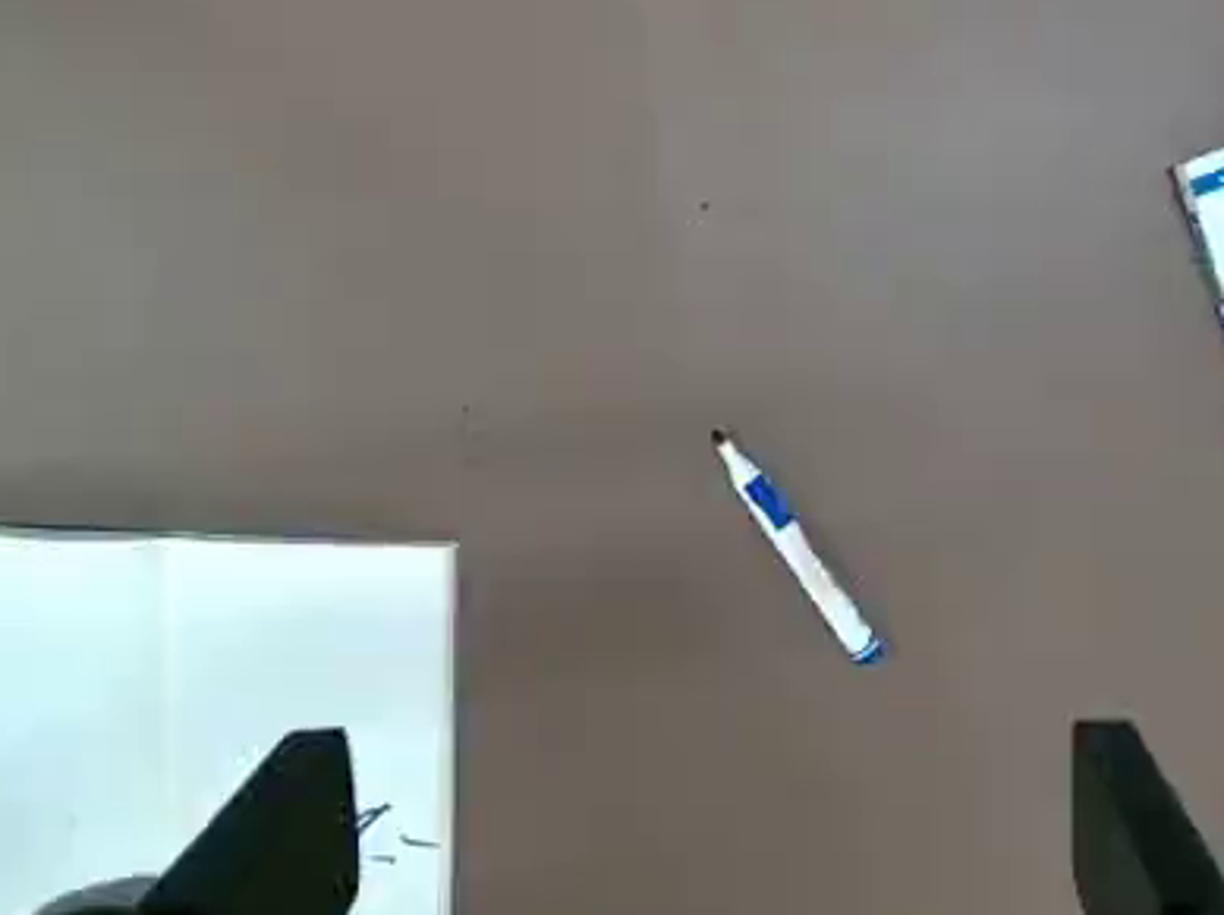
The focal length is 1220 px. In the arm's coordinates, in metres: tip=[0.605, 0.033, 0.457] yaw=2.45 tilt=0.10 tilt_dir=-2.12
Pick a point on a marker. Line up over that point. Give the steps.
Marker: at (794, 551)
Spot straight below the gripper: (790, 397)
Error right in the image ≈ 0.001 m
Error up in the image ≈ -0.075 m
Image right, in the arm's axes = (cos(yaw), sin(yaw)) = (cos(2.45), sin(2.45)) = (-0.770, 0.638)
Image up, in the arm's axes = (-sin(yaw), cos(yaw)) = (-0.638, -0.770)
Move = error right × image right + error up × image up = 0.001 × (-0.770, 0.638) + (-0.075) × (-0.638, -0.770) = (0.047, 0.058) m
Goal = tip + move = (0.605, 0.033) + (0.047, 0.058) = (0.652, 0.091) m
Distance to move = √(0.047² + 0.058²) = 0.075 m
Lined up before moving (within 0.02 m)? 0.075 ≥ 0.02, so no
